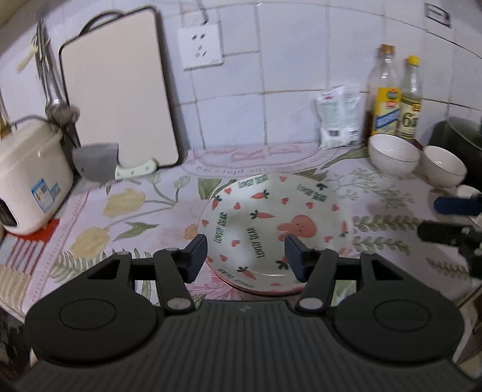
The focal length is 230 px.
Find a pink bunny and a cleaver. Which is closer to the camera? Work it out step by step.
Pink bunny: pixel (303, 226), depth ≈ 30.1 cm
Cleaver: pixel (99, 163), depth ≈ 47.2 cm
Comparison: 30.1 < 47.2
Closer to the camera: pink bunny
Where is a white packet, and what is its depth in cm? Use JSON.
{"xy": [337, 118], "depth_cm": 45.8}
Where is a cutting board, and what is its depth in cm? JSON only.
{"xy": [120, 90], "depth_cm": 40.5}
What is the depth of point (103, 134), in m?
0.452
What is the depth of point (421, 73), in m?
0.406
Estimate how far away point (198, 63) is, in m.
0.415
